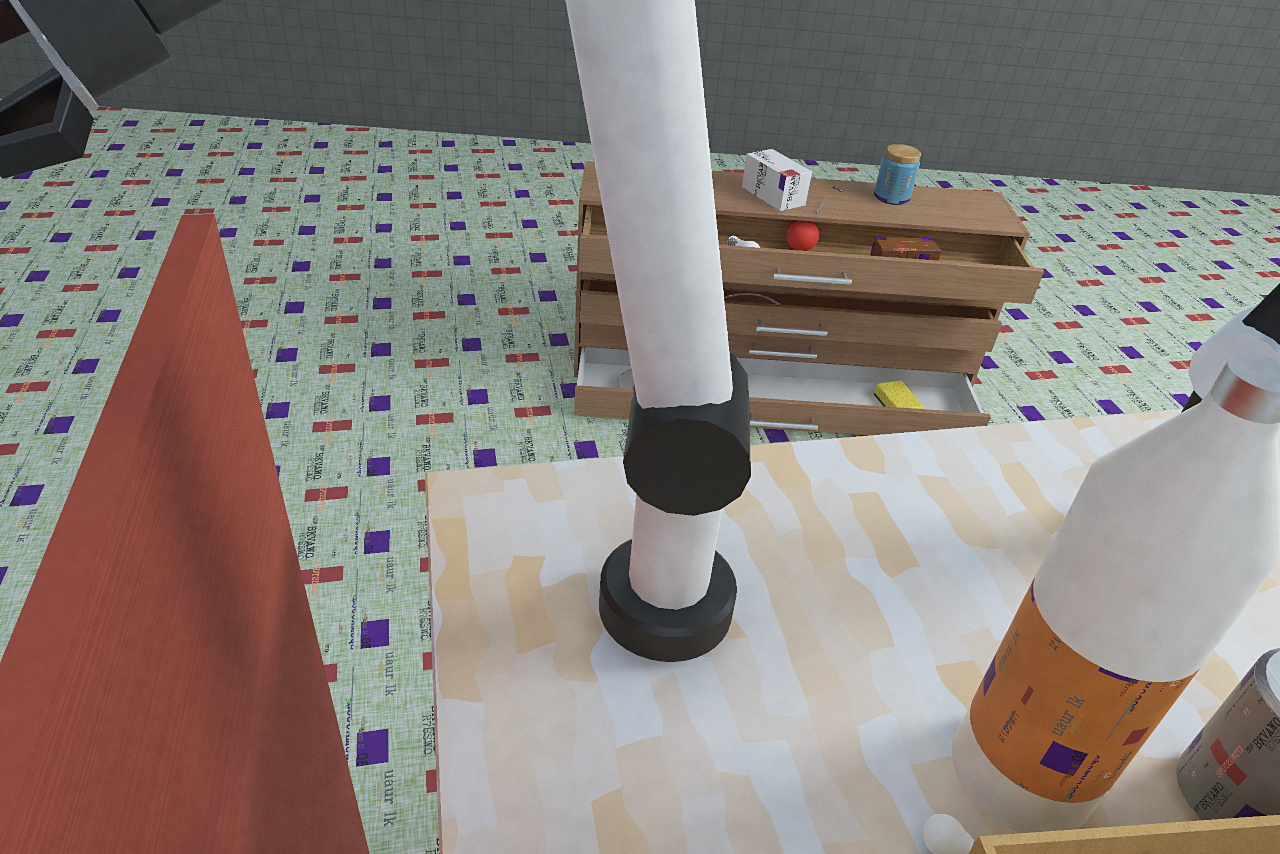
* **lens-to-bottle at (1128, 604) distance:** 42.3 centimeters.
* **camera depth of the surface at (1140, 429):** 87.5 centimeters.
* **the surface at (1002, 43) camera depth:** 291.2 centimeters.
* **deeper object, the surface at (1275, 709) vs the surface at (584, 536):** The surface at (584, 536).
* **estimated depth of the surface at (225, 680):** 53.5 centimeters.
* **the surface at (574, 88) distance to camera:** 303.0 centimeters.
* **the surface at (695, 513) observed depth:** 54.0 centimeters.
